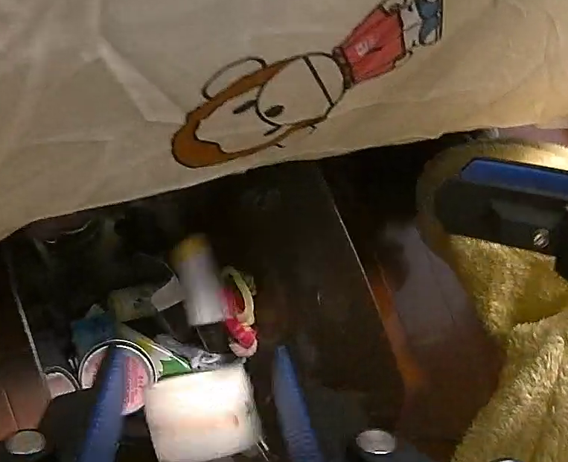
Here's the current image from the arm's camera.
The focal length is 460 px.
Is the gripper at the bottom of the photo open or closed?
The gripper is open, with its two blue fingers apart.
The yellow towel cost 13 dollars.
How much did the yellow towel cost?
13 dollars.
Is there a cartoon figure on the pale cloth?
Yes, a cartoon figure is printed on the cloth.
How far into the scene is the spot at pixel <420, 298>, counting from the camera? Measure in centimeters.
53.3
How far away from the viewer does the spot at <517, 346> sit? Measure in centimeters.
33.3
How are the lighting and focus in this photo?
Dim in places, with some blur.
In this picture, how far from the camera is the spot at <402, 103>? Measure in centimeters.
23.0
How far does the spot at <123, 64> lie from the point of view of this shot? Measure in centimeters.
11.1
